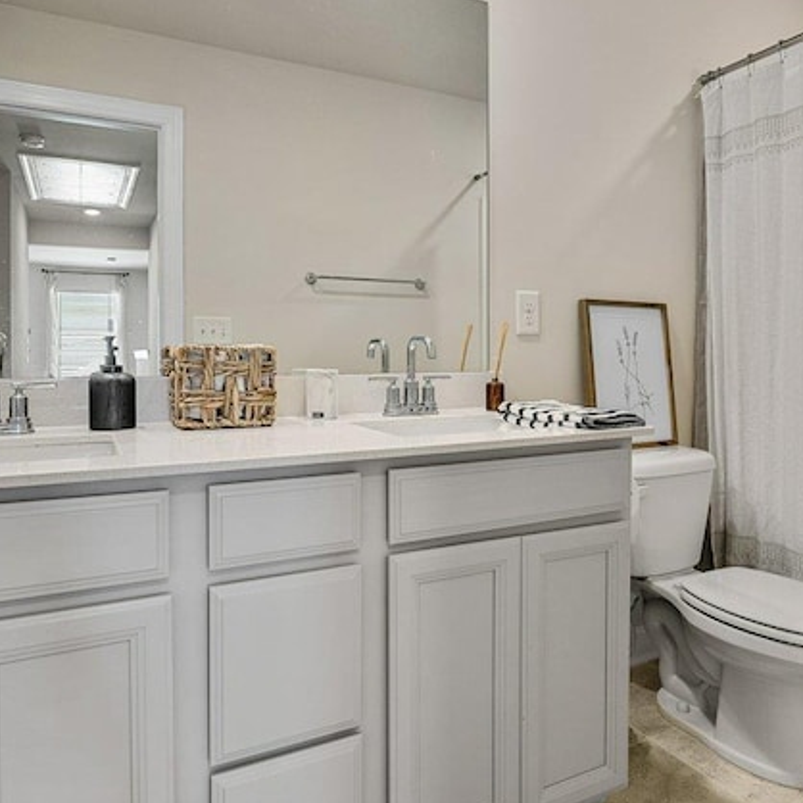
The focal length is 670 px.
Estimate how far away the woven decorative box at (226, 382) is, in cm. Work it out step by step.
Opposite edges: (161, 372), (277, 372)
True size ~ 25.1 cm
Size in pixels = 277 - 161 = 116 px
Depth = focal length * true size / size in pixels = 670 * 25.1 / 116 = 145.0 cm
